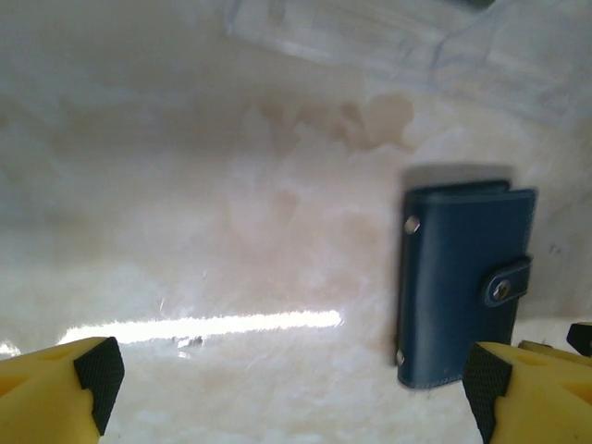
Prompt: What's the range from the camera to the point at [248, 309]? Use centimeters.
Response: 16.3 cm

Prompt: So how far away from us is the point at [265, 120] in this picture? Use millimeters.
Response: 147 mm

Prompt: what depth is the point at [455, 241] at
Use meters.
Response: 0.175 m

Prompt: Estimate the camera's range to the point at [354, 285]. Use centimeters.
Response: 18.2 cm

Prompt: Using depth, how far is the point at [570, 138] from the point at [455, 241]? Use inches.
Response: 4.6 in

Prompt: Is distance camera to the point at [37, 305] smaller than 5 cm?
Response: no

